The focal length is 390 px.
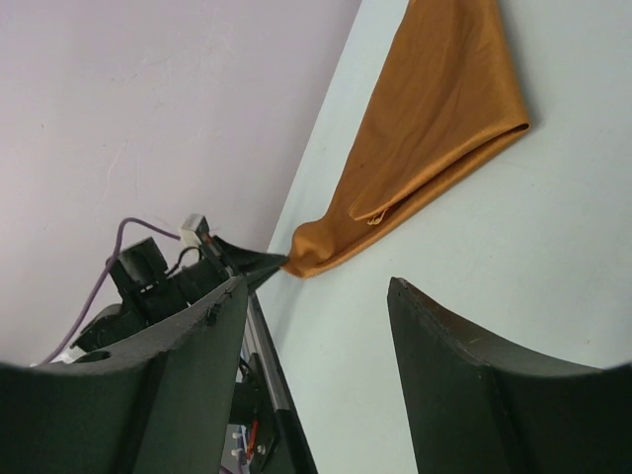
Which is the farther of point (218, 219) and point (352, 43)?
point (218, 219)

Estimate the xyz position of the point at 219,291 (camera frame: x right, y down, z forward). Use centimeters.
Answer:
(-3.2, 1.7, 12.5)

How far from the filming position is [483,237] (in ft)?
1.003

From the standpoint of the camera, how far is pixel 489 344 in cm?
8.2

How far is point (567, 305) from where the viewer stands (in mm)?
231

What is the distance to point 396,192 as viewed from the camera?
408 millimetres

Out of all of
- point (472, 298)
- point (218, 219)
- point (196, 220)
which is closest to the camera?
point (472, 298)

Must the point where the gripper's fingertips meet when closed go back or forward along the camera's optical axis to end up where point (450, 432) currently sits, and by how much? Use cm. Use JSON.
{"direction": "back", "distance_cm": 7.2}

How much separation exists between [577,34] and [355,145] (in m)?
0.314

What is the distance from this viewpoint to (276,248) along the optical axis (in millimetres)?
786

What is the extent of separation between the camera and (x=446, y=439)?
0.081 metres

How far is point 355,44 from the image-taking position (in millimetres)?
684

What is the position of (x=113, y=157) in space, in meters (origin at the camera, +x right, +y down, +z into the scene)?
(-0.379, -0.148, 0.707)

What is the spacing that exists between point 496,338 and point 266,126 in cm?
74.0

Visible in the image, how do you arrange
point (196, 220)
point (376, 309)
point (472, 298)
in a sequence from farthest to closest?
point (196, 220)
point (376, 309)
point (472, 298)

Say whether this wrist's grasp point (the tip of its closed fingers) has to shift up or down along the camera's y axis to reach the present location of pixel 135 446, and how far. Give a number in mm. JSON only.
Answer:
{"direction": "down", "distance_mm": 19}

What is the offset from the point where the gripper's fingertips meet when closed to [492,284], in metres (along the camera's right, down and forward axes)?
(0.130, 0.018, 0.136)

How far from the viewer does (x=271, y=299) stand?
721 mm

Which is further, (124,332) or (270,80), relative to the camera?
(270,80)

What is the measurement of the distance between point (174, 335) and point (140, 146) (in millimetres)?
720

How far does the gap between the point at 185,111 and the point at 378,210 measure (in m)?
0.469

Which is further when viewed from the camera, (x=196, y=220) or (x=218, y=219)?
(x=218, y=219)

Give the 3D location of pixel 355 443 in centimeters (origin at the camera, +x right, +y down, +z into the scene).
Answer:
(3.7, 20.4, 37.9)

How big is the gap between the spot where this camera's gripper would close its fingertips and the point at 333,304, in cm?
35.7

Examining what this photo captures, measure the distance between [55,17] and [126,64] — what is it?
0.114 meters

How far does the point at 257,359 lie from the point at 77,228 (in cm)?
42.5

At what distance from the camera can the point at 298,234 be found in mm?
573
